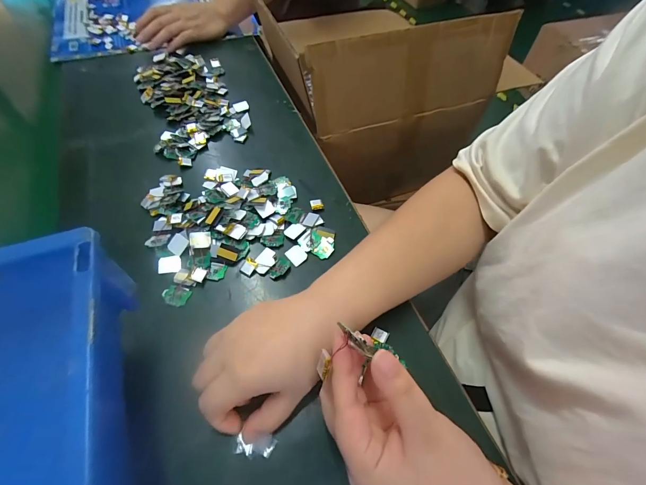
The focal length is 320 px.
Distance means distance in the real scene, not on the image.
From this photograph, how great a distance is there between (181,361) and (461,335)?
0.29m

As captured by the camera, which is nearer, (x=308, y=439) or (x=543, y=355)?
(x=543, y=355)

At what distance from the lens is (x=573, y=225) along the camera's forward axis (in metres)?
0.21

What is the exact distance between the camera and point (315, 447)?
10.34 inches

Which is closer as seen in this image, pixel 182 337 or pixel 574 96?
pixel 574 96

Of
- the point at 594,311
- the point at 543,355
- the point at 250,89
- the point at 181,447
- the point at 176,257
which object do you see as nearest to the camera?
the point at 594,311

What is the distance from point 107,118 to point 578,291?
1.890 ft

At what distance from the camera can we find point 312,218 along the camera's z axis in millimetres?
380

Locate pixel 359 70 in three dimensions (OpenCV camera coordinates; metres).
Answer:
(0.054, -0.256, 0.480)

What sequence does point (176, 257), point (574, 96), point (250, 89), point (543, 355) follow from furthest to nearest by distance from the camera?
point (250, 89)
point (176, 257)
point (574, 96)
point (543, 355)

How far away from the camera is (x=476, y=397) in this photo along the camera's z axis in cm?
32.1

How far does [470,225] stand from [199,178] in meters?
0.32

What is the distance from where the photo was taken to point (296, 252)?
357mm

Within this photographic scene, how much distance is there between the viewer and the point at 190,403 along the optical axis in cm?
28.2

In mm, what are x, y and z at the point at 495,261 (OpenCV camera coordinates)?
(163, 18, 305)

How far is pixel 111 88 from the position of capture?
1.660ft

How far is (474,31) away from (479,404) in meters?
0.56

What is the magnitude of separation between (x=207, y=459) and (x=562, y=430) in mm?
256

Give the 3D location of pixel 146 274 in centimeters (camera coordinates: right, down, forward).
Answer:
(-18.2, 3.3, 33.2)

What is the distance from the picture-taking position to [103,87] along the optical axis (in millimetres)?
500

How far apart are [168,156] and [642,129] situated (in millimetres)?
465

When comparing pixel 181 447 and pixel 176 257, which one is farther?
pixel 176 257

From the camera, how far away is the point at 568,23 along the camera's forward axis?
184.8 cm
